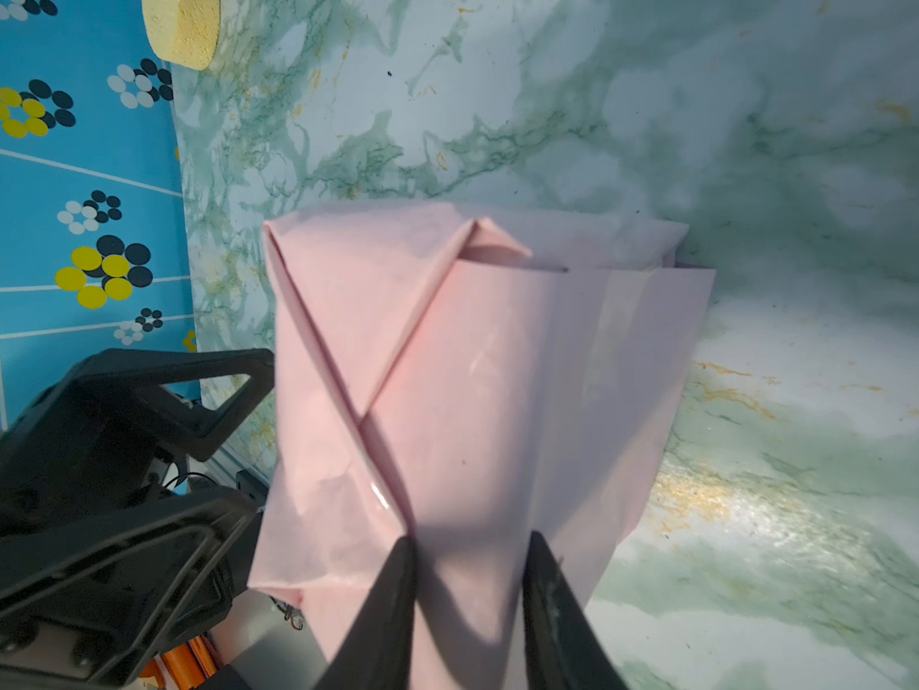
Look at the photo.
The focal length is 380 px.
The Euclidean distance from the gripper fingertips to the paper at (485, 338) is 0.055 m.
